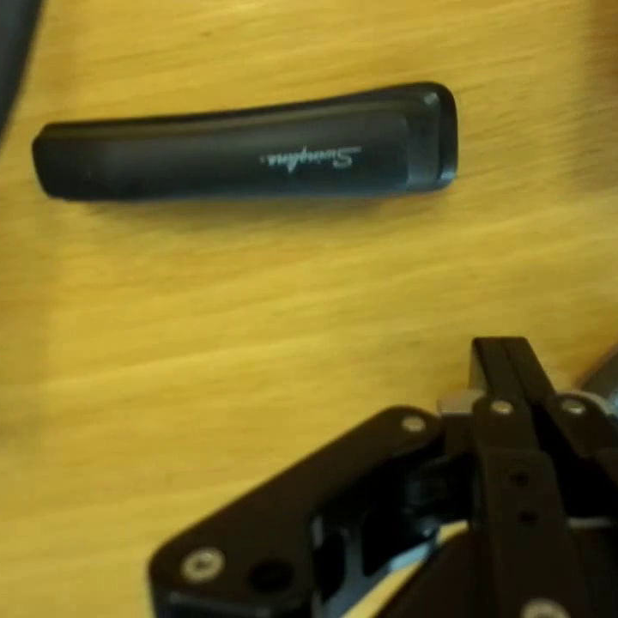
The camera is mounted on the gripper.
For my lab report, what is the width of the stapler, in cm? 3.4 cm.
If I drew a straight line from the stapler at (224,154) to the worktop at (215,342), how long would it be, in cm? 10.9 cm.
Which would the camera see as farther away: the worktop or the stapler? The worktop.
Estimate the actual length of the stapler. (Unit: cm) 16.5 cm.
